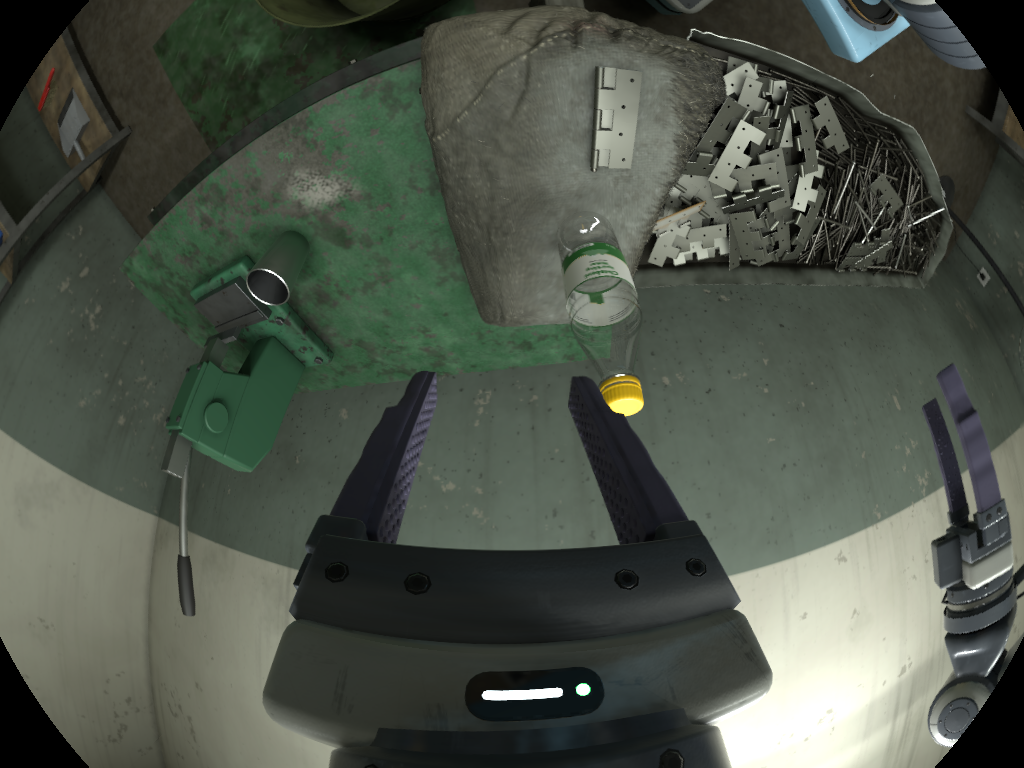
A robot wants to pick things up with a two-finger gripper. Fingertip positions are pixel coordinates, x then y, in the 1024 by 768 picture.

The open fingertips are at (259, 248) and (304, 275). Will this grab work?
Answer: Yes

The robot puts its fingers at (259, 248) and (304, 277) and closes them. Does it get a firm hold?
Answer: Yes

